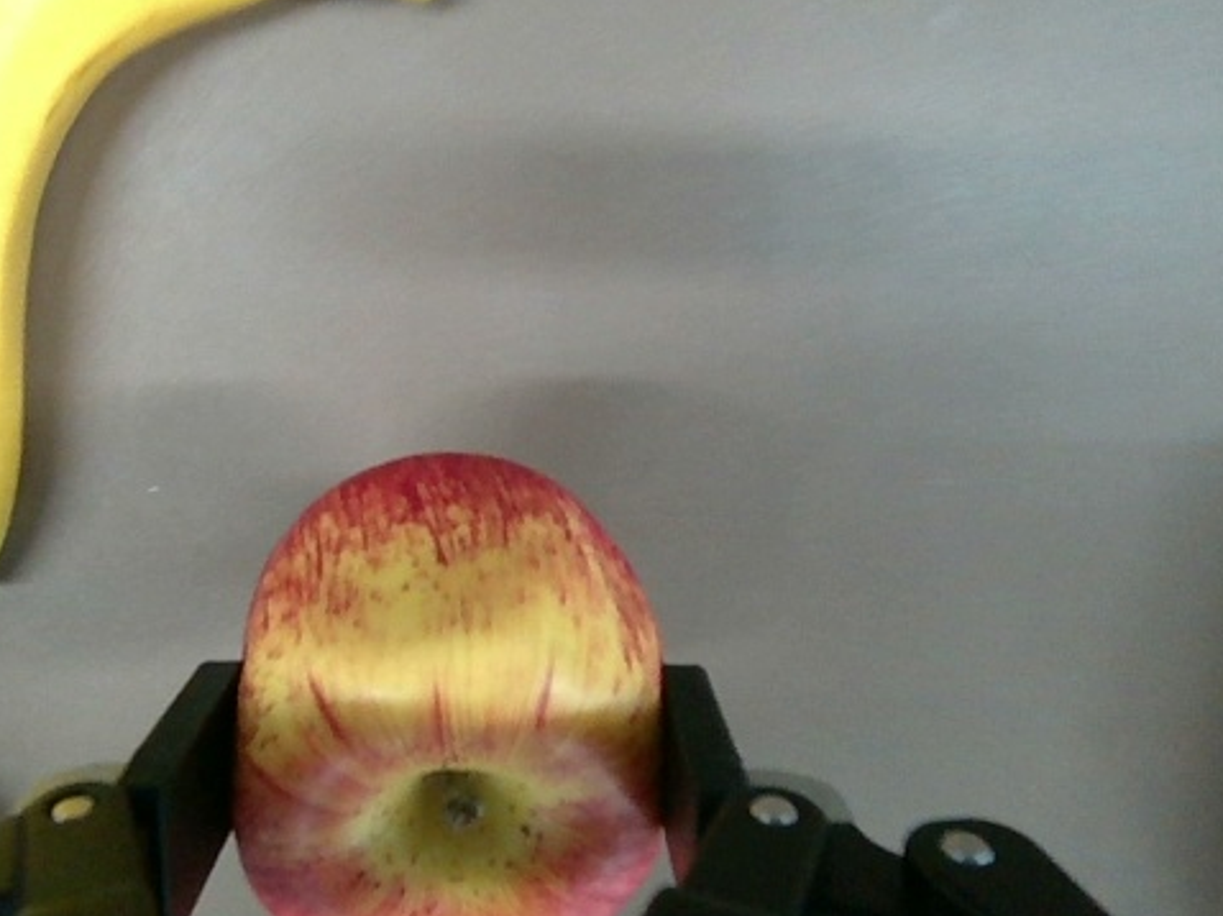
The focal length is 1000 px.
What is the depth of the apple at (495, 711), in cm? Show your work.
True size ≈ 5.7 cm
Endpoints: (239, 711), (658, 711)
Size in the image = 658 − 239 = 419 px
Depth = focal length × true size / size in the image = 1000 × 5.7 / 419 = 13.6 cm
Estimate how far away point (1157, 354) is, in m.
0.27
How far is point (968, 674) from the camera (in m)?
0.28
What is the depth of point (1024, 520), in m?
0.28
